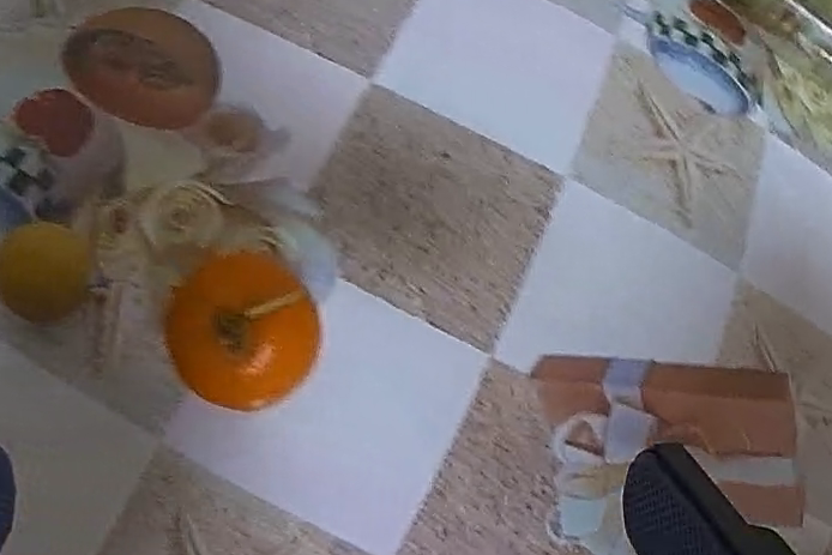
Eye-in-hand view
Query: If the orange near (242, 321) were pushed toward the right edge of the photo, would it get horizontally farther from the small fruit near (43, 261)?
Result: yes
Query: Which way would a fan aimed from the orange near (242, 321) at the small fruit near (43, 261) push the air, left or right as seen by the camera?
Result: left
